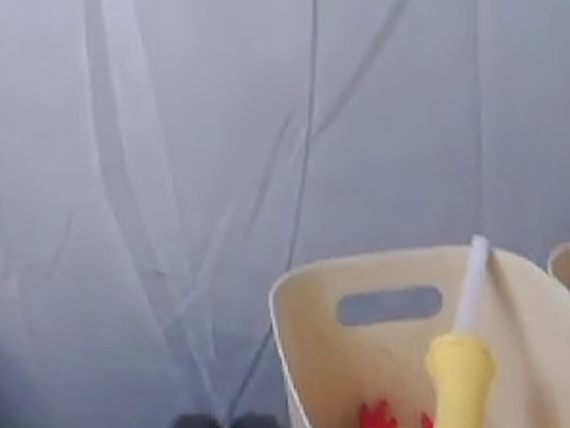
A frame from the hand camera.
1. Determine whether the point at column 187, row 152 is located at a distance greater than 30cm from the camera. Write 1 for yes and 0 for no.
1
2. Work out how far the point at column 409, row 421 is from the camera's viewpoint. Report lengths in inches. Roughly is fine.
27in
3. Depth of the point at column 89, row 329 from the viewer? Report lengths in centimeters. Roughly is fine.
82cm
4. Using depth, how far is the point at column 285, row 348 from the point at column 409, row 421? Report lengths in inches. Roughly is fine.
6in
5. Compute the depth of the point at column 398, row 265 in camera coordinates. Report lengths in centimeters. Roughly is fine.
67cm
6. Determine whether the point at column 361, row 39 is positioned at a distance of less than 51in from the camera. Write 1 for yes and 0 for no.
1
